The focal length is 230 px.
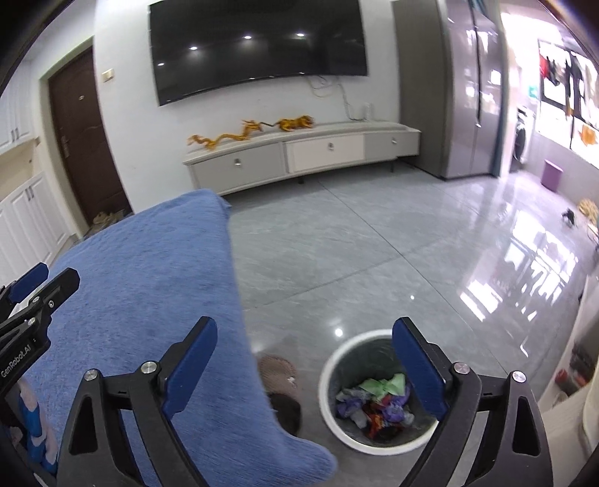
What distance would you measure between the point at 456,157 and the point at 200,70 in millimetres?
1985

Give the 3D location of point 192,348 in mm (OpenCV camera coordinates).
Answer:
(-46, 38, 82)

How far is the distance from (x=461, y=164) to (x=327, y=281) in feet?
5.34

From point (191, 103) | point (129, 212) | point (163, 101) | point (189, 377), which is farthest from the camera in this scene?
point (129, 212)

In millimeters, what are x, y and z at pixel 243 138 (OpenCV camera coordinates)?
(-409, -779, 1362)

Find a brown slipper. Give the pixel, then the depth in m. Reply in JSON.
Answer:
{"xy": [279, 378], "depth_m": 0.535}

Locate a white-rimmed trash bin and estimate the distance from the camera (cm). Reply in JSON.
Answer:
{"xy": [339, 378], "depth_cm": 42.0}

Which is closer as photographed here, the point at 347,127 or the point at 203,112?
the point at 203,112

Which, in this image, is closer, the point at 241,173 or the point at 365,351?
the point at 365,351

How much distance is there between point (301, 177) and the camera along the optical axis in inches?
69.07

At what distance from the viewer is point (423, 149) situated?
64.87 inches

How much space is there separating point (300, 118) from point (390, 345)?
1520 mm

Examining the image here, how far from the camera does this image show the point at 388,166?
1.88 metres

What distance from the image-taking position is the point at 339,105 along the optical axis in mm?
1544

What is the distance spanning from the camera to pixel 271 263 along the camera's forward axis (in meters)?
1.01

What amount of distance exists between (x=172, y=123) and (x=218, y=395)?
5.510 ft

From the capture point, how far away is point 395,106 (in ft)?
5.49

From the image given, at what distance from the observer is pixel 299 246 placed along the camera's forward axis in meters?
1.09

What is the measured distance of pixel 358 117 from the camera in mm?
1649
